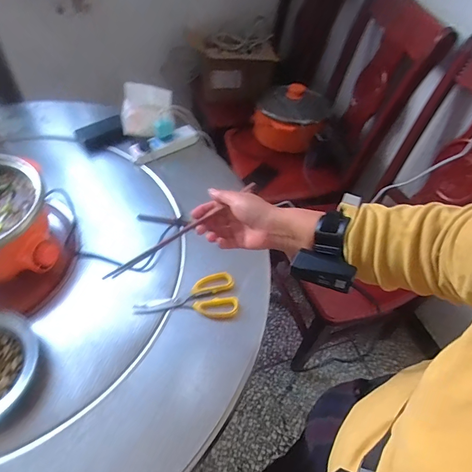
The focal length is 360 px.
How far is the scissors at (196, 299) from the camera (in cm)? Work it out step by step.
Edges: (133, 309), (234, 286)
Actual span across the view ≈ 19.3 cm
Span in pixels = √((234 − 133)² + (309 − 286)²) = 104 px
Depth = focal length × actual span / span in pixels = 360 × 19.3 / 104 = 66.8 cm
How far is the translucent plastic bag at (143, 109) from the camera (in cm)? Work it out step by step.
Edges: (146, 84), (146, 137)
Actual span across the view ≈ 13.7 cm
Span in pixels = 137 − 84 = 53 px
Depth = focal length × actual span / span in pixels = 360 × 13.7 / 53 = 93.1 cm
